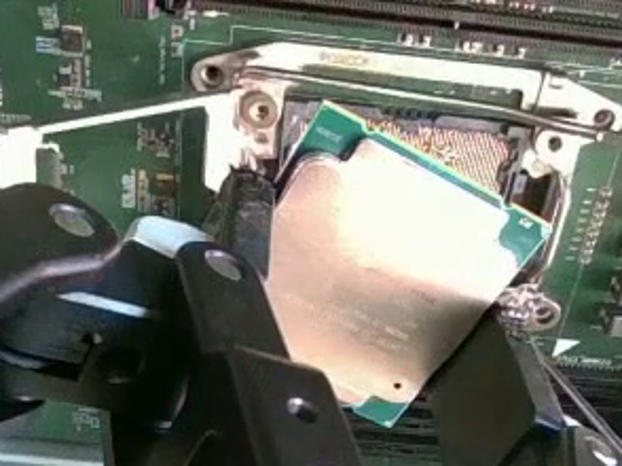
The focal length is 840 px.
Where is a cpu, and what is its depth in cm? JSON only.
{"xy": [390, 276], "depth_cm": 14.6}
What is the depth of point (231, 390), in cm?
8.6
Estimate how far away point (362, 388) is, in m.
0.160
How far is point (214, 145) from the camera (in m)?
0.192
